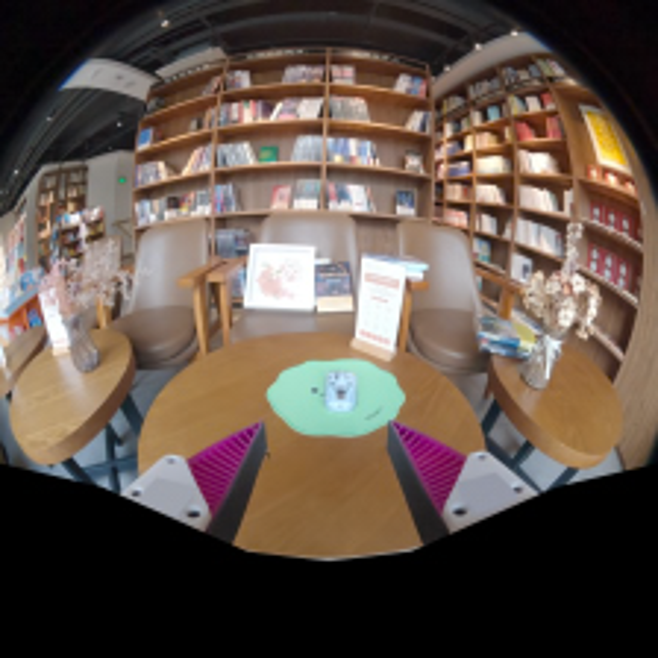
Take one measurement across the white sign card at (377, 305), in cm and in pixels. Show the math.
Physical size ≈ 9.5 cm
Endpoints: (359, 303), (400, 309)
Size in pixels = √((400 - 359)² + (309 - 303)²) = 41 px
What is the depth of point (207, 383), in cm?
47.0
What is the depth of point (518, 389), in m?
0.472
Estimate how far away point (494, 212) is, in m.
2.468
